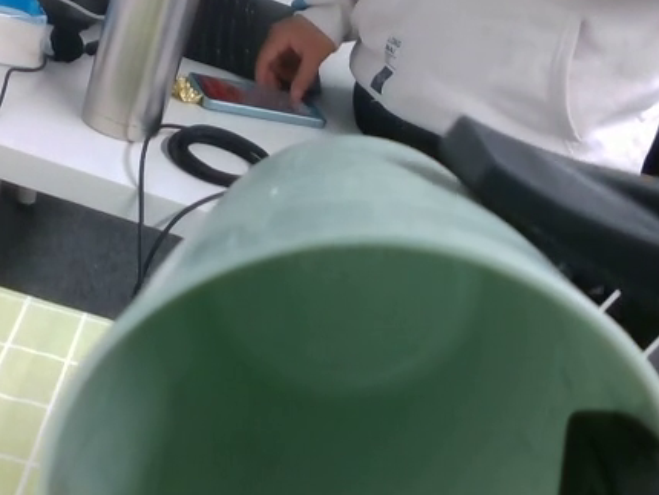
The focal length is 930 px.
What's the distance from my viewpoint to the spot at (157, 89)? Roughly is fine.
79 cm
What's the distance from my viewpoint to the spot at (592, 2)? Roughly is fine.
81 cm
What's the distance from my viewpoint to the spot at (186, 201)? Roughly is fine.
75 cm
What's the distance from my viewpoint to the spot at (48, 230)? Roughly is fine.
186 cm
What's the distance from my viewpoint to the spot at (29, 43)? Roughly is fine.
83 cm
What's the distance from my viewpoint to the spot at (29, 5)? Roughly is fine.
83 cm
